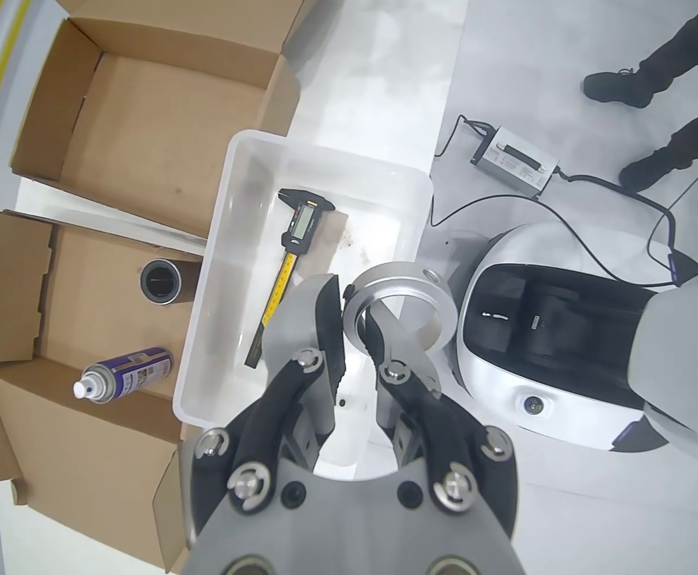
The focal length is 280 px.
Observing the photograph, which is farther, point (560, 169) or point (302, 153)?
point (560, 169)

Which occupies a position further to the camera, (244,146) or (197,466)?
(244,146)

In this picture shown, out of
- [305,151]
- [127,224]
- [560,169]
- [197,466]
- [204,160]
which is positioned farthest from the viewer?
[560,169]

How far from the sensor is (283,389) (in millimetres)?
82

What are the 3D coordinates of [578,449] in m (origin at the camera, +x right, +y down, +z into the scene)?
(0.866, 0.612, 0.968)

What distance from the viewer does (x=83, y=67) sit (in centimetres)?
35.5

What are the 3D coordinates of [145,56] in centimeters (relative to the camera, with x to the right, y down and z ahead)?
(-27.7, -31.5, 36.0)

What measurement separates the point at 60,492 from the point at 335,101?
0.695 m

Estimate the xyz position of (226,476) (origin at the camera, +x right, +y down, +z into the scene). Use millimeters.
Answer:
(-30, 46, 65)

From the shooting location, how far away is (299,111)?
35.8 cm

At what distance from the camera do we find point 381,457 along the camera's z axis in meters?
0.981

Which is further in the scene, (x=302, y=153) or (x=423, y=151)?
(x=423, y=151)

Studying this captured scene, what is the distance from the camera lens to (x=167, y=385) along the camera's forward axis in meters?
0.370

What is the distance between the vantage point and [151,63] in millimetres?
368

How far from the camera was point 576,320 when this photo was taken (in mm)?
727

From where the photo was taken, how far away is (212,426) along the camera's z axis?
268mm

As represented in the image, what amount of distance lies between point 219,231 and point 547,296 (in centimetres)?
86.1

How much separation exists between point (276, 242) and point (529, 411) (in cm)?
73.4

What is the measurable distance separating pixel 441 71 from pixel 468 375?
0.694 m

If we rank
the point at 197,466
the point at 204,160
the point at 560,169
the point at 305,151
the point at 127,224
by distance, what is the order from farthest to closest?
1. the point at 560,169
2. the point at 204,160
3. the point at 127,224
4. the point at 305,151
5. the point at 197,466

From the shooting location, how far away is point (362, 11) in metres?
0.352

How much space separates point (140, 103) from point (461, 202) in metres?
0.957

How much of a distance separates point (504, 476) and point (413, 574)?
33mm
